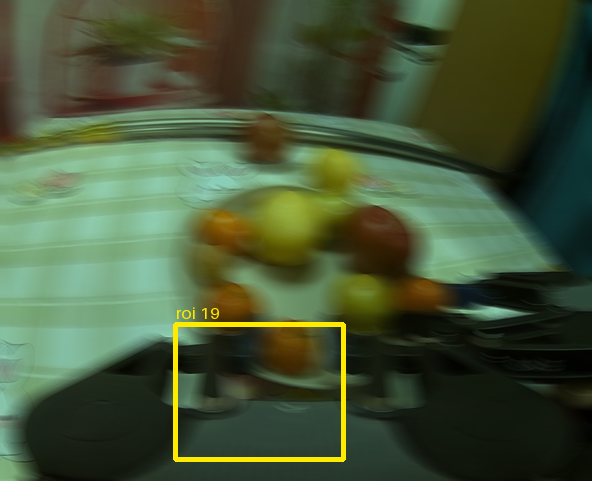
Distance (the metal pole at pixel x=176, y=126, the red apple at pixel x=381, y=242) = 312 mm
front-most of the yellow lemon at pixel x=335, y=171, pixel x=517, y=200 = the yellow lemon at pixel x=335, y=171
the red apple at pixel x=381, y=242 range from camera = 207 mm
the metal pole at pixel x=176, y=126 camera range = 348 mm
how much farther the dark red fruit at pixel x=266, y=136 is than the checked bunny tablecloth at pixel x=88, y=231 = 106 mm
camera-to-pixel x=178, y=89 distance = 577 mm
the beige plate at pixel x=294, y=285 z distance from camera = 222 mm
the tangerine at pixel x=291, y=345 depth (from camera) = 145 mm
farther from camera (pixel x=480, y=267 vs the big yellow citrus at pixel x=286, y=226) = pixel x=480, y=267
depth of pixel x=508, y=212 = 455 mm
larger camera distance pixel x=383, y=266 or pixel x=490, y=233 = pixel x=490, y=233
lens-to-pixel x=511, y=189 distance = 613 mm
